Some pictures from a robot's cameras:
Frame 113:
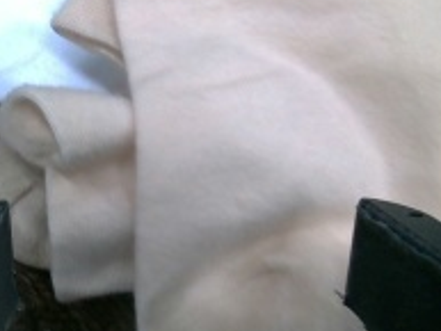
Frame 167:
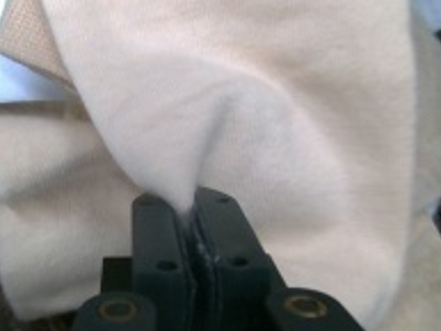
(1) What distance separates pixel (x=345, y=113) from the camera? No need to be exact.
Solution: 11 centimetres
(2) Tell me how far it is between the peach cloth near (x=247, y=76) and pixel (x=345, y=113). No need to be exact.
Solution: 2 centimetres
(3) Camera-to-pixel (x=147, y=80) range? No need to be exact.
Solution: 10 centimetres
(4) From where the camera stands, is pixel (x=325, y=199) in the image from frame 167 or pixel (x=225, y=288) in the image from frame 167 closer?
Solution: pixel (x=225, y=288) in the image from frame 167
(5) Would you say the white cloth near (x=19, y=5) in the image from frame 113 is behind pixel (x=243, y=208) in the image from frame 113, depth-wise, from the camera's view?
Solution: yes
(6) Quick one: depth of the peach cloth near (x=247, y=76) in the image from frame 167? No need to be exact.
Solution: 11 centimetres
